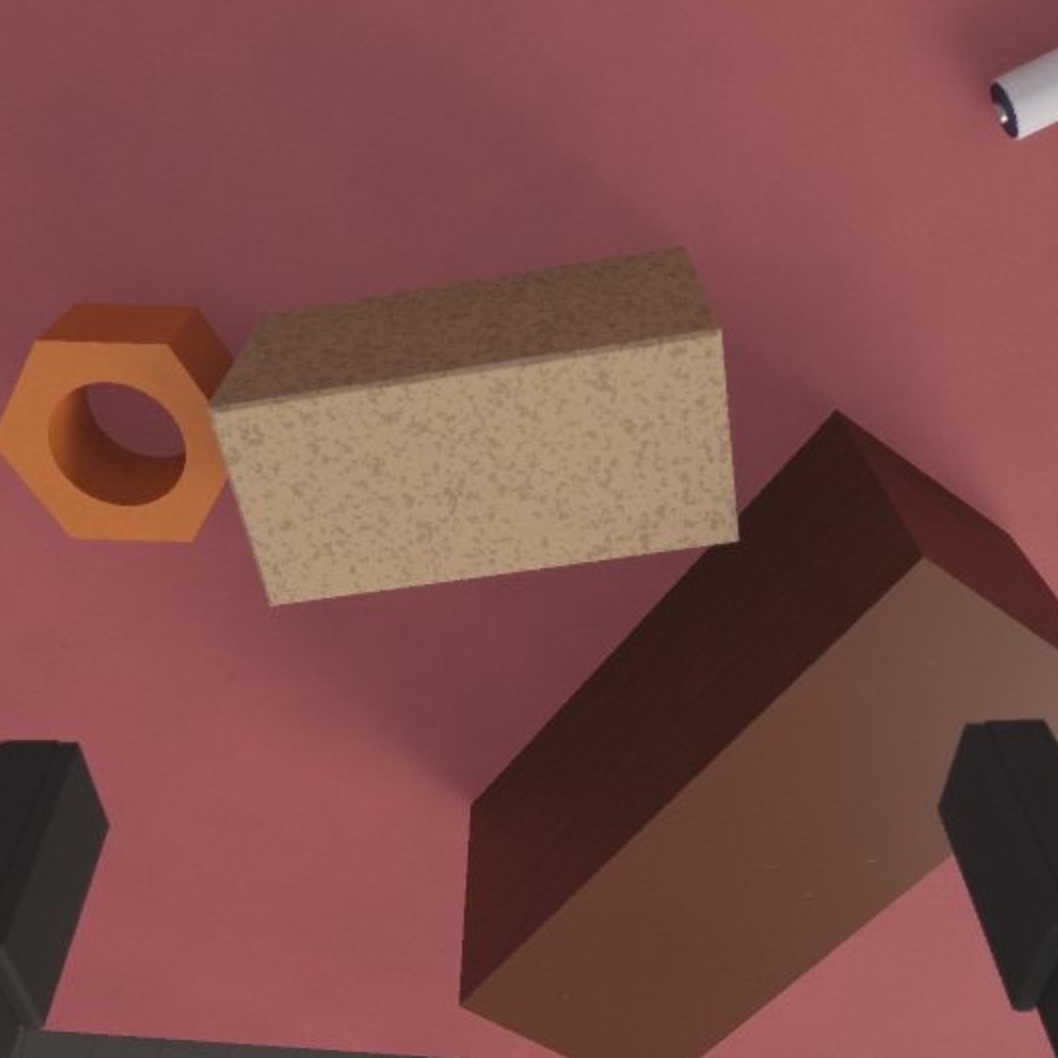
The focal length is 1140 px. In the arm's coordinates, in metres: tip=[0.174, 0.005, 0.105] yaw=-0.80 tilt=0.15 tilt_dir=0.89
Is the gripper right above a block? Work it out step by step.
Block: at (761, 759)
Spot straight below the gripper: (522, 514)
Offset right in the image ~ 0.039 m
Offset up in the image ~ -0.040 m
Image right, in the arm's axes = (cos(yaw), sin(yaw)) = (cos(-0.80), sin(-0.80)) = (0.697, -0.717)
Image up, in the arm's axes = (-sin(yaw), cos(yaw)) = (0.717, 0.697)
Move = offset right * image right + offset up * image up = 0.039 * (0.697, -0.717) + (-0.040) * (0.717, 0.697) = (-0.001, -0.056) m
New position = tip + move = (0.174, 0.005) + (-0.001, -0.056) = (0.173, -0.051) m
Length of the move = sqrt((-0.001)**2 + (-0.056)**2) = 0.056 m
Lined up (within 0.02 m)? 0.056 >= 0.02, so no
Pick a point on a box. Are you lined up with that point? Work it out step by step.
Box: at (481, 429)
Spot straight below the gripper: (522, 514)
Offset right in the image ~ -0.006 m
Offset up in the image ~ 0.015 m
Image right, in the arm's axes = (cos(yaw), sin(yaw)) = (cos(-0.80), sin(-0.80)) = (0.697, -0.717)
Image up, in the arm's axes = (-sin(yaw), cos(yaw)) = (0.717, 0.697)
Move = offset right * image right + offset up * image up = -0.006 * (0.697, -0.717) + 0.015 * (0.717, 0.697) = (0.007, 0.015) m
New position = tip + move = (0.174, 0.005) + (0.007, 0.015) = (0.181, 0.020) m
Length of the move = sqrt(0.007**2 + 0.015**2) = 0.017 m
Lined up (within 0.02 m)? 0.017 < 0.02, so yes
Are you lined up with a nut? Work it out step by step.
Nut: at (87, 455)
Spot straight below the gripper: (522, 514)
Offset right in the image ~ -0.081 m
Offset up in the image ~ -0.005 m (measured parallel to the ground, though from here the point appears above the landing spot)
Image right, in the arm's axes = (cos(yaw), sin(yaw)) = (cos(-0.80), sin(-0.80)) = (0.697, -0.717)
Image up, in the arm's axes = (-sin(yaw), cos(yaw)) = (0.717, 0.697)
Move = offset right * image right + offset up * image up = -0.081 * (0.697, -0.717) + (-0.005) * (0.717, 0.697) = (-0.060, 0.055) m
New position = tip + move = (0.174, 0.005) + (-0.060, 0.055) = (0.114, 0.060) m
Length of the move = sqrt((-0.060)**2 + 0.055**2) = 0.081 m
Lined up (within 0.02 m)? 0.081 >= 0.02, so no
